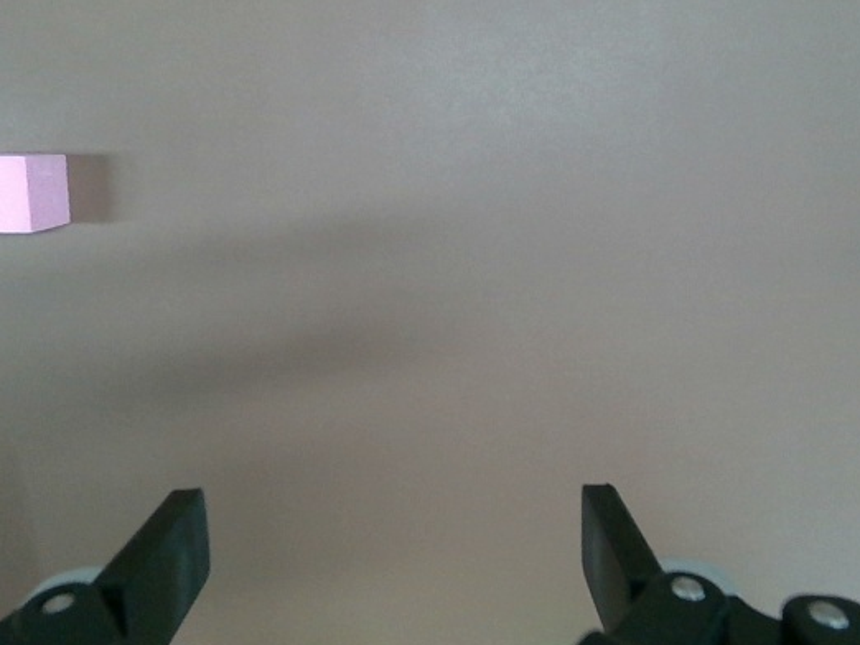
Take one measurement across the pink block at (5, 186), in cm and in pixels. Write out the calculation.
Physical size ≈ 5.9 cm
Endpoints: (5, 155), (5, 232)
Apparent size = 232 - 155 = 77 px
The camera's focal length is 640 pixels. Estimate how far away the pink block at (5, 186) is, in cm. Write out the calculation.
Distance from the camera = focal length × physical size / apparent size = 640 × 5.9 / 77 = 49.0 cm
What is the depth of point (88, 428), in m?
0.58
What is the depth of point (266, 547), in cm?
60.4
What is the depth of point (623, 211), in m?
0.56
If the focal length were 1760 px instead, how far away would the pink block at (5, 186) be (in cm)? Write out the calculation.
Distance from the camera = focal length × physical size / apparent size = 1760 × 5.9 / 77 = 134.9 cm
